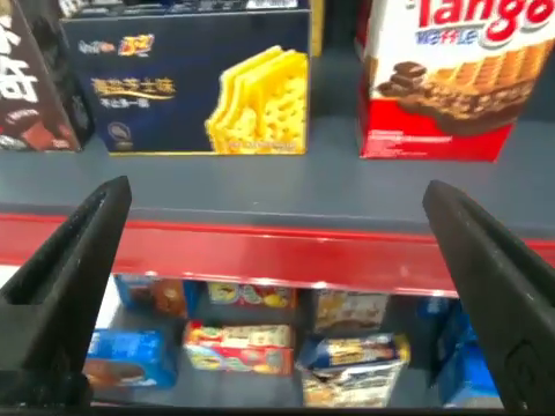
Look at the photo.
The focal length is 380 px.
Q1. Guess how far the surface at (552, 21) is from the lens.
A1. 8.8 inches

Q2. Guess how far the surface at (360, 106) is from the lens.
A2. 12.2 inches

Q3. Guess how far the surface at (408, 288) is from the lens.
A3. 10.1 inches

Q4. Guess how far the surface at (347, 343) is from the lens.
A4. 18.3 inches

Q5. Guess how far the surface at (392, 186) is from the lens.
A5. 10.7 inches

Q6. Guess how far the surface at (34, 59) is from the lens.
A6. 10.2 inches

